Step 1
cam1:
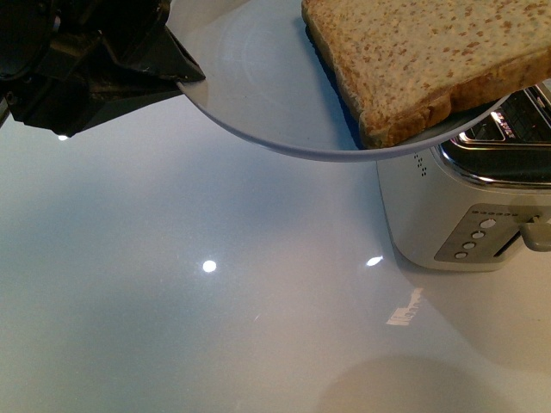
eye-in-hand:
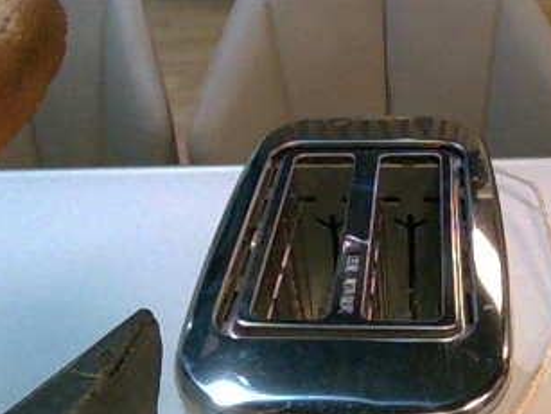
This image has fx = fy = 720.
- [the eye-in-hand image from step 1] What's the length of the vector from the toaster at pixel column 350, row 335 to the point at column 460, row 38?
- 0.657 metres.
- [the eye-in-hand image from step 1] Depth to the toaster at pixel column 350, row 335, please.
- 0.312 metres.
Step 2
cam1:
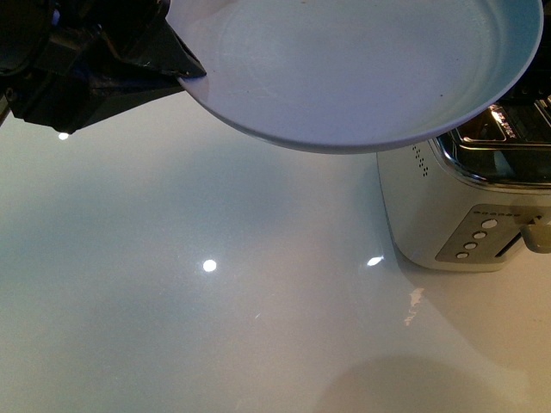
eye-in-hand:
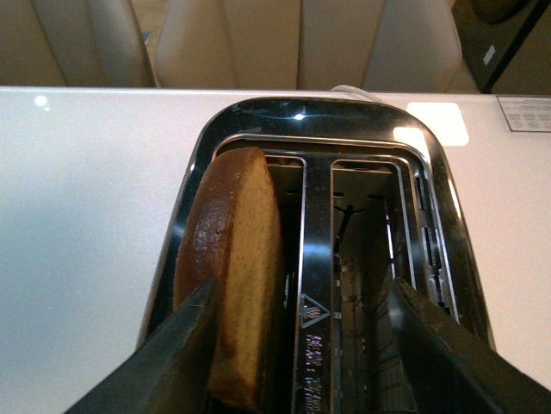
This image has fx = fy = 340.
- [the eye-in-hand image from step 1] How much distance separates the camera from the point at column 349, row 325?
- 0.321 metres.
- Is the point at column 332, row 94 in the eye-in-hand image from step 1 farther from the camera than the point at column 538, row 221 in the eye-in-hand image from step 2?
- Yep.
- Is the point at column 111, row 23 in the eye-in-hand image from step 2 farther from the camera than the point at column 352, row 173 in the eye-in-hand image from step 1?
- Yep.
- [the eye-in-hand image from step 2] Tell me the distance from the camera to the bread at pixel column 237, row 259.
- 0.126 metres.
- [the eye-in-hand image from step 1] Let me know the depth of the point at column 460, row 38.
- 0.878 metres.
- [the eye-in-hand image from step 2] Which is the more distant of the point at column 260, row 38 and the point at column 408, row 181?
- The point at column 260, row 38.
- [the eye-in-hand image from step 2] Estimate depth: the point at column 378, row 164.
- 0.193 metres.
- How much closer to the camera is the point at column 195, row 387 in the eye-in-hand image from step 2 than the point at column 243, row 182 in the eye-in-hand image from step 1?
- 0.352 metres.
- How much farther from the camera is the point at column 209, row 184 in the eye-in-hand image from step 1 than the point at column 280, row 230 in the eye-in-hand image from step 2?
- 0.595 metres.
